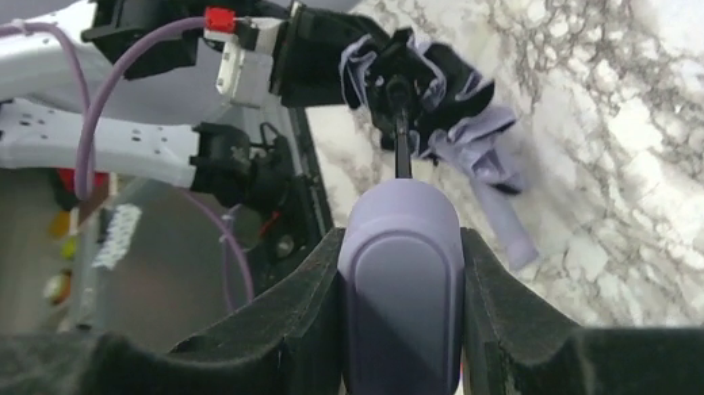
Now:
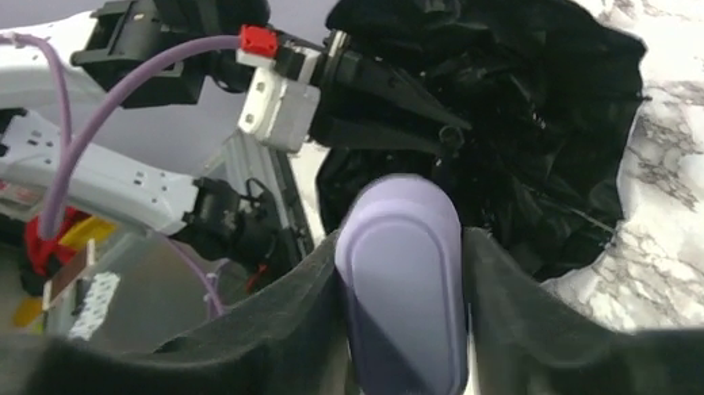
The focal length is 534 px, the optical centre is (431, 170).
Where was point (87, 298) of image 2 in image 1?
[110, 228]
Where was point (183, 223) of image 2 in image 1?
[191, 167]
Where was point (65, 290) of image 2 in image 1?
[90, 217]
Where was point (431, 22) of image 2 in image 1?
moved
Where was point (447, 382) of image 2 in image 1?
moved
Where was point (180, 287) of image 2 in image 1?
[197, 225]
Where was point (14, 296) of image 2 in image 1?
[48, 210]
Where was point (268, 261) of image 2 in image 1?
[281, 209]
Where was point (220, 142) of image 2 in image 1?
hidden
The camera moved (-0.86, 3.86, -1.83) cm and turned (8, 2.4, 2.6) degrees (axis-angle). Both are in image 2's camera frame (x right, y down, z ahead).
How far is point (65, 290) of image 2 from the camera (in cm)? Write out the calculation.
In image 1: (90, 217)
Lens distortion: small
Without the rotation = (90, 217) rotated by (-8, -2.4, -2.6) degrees = (53, 313)
Shift in y = 313 - 290 = 23 px
Pixels from centre = 313 - 170 = 143 px
Depth = (focal length × move down - pixels from centre × move ahead) / shift = (534 × 3.86 - 143 × (-1.83)) / 23 = (2061.24 - (-261.69)) / 23 = 2322.93 / 23 = 101.0 cm
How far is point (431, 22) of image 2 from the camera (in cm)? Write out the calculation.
In image 1: it moved, so can't triangulate
Depth by eye ≈ 40.3 cm
